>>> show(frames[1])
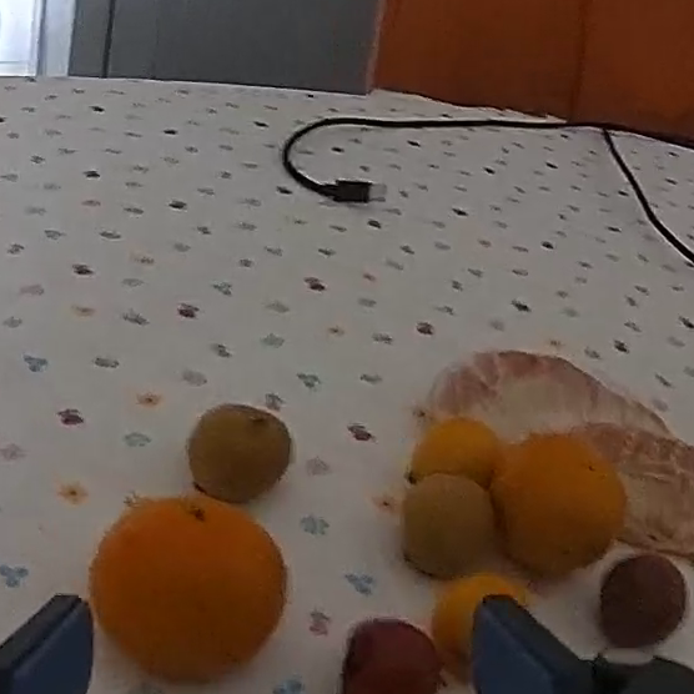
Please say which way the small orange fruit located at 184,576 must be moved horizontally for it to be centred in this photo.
right
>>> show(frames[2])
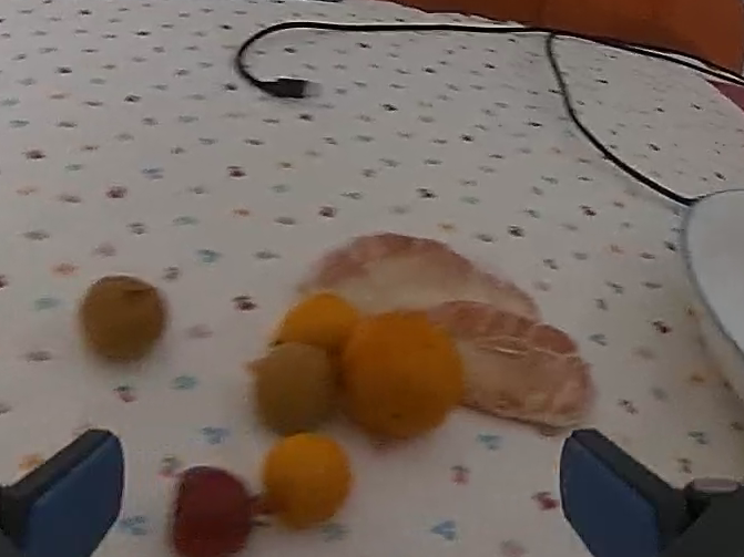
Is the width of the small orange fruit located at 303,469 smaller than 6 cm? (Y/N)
Y
